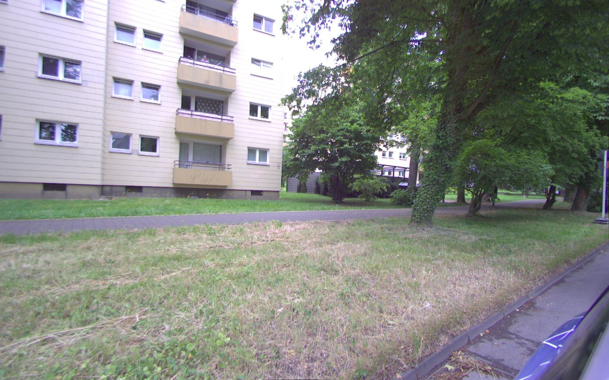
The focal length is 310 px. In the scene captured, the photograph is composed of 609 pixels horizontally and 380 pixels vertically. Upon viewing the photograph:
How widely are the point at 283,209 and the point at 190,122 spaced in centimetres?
766

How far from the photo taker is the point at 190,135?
17.4 meters

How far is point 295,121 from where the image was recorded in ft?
60.2

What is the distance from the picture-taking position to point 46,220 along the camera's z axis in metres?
7.88

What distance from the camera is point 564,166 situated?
12447 mm

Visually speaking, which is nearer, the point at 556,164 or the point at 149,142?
the point at 556,164

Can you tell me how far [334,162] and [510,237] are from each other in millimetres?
9689

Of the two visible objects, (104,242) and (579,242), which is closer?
(104,242)

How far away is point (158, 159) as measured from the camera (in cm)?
1666

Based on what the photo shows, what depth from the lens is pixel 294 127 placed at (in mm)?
17359

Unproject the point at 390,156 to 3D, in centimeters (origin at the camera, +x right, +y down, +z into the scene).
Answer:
(1321, -414, 4594)

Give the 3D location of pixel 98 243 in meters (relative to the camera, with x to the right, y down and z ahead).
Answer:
(-3.39, 0.92, 5.28)

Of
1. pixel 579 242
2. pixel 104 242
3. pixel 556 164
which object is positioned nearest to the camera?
pixel 104 242

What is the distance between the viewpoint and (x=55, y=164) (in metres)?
13.3

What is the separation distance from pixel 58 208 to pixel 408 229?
10608mm

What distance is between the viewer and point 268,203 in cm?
1551

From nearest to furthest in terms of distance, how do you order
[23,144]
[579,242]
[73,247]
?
[73,247], [579,242], [23,144]

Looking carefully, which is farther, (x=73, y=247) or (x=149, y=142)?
(x=149, y=142)

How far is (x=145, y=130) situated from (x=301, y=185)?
14326 millimetres

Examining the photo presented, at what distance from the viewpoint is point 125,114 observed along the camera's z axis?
624 inches

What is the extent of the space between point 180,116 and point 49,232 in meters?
11.2

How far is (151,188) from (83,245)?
40.5 feet

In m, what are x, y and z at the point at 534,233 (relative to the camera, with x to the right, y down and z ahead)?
(6.41, 1.24, 8.62)
